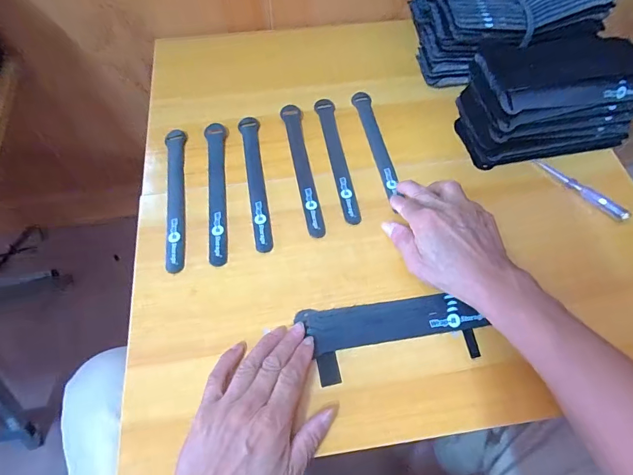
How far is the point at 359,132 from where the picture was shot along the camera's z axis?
513 millimetres

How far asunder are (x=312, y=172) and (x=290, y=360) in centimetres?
23.4

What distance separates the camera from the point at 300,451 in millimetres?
316

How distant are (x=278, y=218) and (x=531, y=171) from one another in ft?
1.069

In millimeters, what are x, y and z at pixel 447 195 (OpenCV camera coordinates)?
(140, -45, 418)

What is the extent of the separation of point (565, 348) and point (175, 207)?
40.8cm

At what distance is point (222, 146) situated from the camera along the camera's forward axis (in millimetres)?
501

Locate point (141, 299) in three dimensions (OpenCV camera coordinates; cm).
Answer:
(-17.9, 6.4, 40.0)

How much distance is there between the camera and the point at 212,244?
0.431m

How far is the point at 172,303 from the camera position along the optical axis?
1.313ft

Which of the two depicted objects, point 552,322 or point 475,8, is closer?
point 552,322

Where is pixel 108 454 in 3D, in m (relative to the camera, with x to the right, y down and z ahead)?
(-0.192, 0.201, 0.362)

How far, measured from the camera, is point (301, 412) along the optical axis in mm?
332

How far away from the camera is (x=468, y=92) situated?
0.469 m

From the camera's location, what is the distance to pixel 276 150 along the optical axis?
1.635 ft

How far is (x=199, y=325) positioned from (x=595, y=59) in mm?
544

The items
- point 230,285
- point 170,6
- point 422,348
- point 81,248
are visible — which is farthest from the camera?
point 81,248

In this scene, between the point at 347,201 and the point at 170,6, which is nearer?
the point at 347,201

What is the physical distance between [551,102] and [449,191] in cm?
14.9

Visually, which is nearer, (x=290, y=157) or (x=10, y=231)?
(x=290, y=157)

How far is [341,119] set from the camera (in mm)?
522

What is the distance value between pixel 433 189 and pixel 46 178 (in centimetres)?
103.1

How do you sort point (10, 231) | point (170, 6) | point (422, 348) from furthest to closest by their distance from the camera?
point (10, 231), point (170, 6), point (422, 348)
